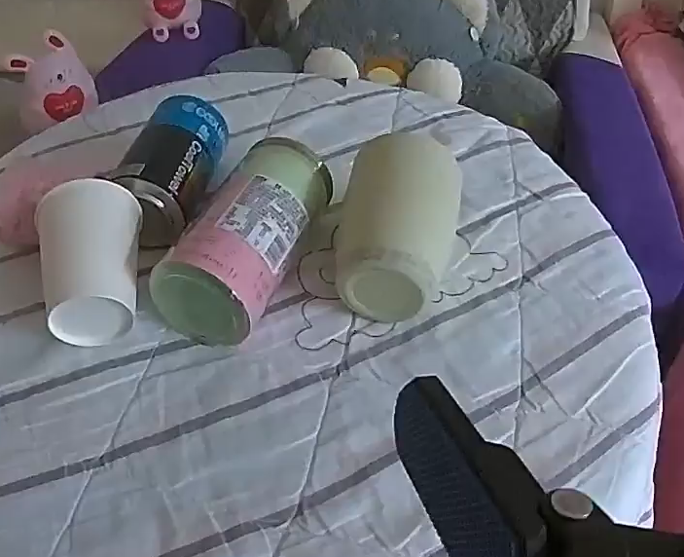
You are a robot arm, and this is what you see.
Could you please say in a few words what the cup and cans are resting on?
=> A round table with a striped white cover
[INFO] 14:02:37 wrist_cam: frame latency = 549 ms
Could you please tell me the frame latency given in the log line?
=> 549 ms
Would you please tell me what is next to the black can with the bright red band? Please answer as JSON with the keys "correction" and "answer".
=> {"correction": "The band on the black can is blue, not red.", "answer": "A pink and green can and a white cup are next to it."}
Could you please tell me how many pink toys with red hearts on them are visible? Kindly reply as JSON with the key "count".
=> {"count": 2}
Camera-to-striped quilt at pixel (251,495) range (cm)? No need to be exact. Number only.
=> 29
